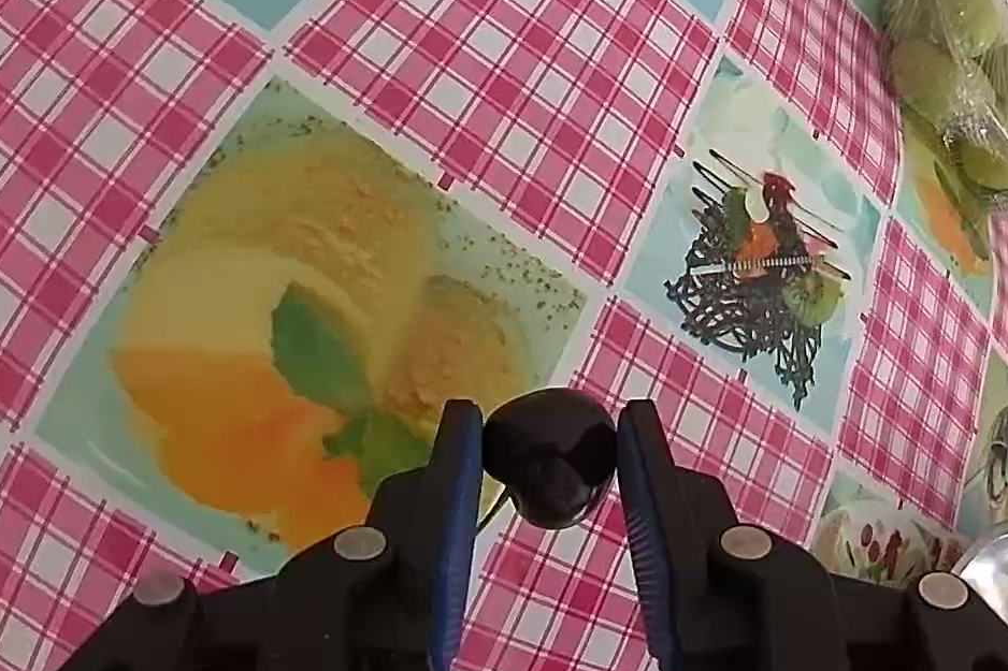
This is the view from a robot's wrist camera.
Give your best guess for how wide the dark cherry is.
2.3 cm
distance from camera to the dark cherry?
11.6 cm
